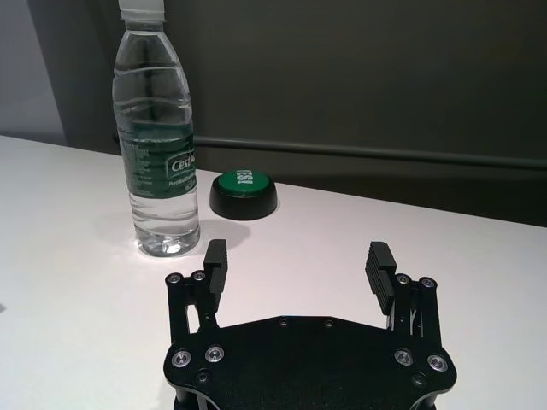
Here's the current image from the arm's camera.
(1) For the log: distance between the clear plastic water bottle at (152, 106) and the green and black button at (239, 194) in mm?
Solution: Approx. 164 millimeters
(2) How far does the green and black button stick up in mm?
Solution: Approx. 36 millimeters
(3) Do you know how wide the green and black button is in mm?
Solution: Approx. 81 millimeters
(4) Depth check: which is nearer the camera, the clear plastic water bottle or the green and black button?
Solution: The clear plastic water bottle
